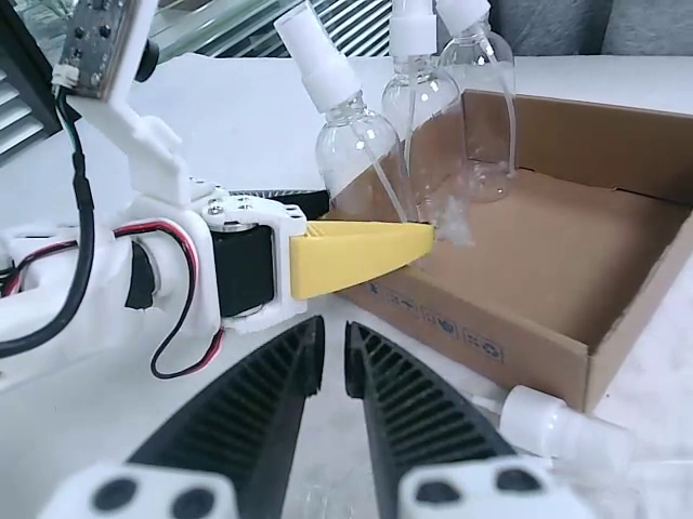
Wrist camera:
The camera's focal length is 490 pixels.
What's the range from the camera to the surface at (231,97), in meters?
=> about 0.602 meters
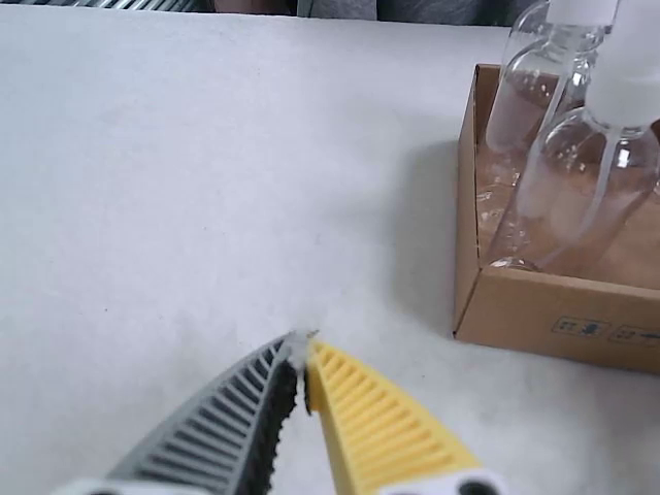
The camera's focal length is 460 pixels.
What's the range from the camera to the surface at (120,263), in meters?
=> about 0.299 meters
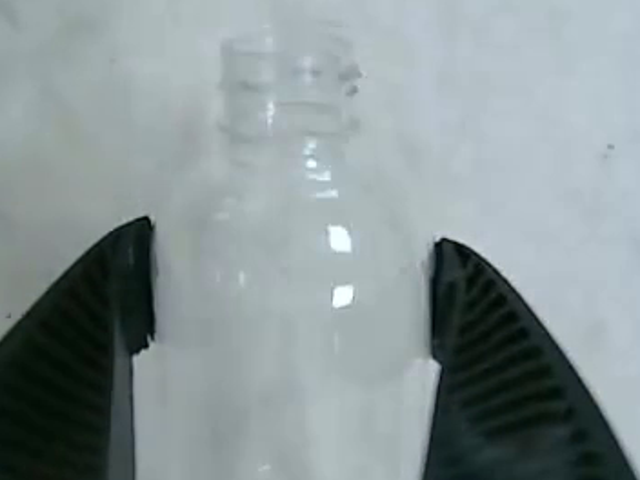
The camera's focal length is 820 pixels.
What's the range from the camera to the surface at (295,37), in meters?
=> about 0.188 meters
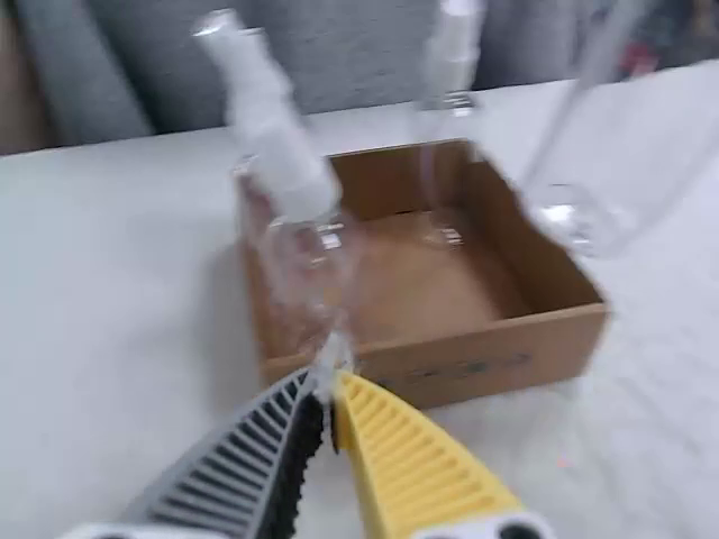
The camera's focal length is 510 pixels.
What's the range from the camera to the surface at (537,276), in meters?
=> about 0.331 meters
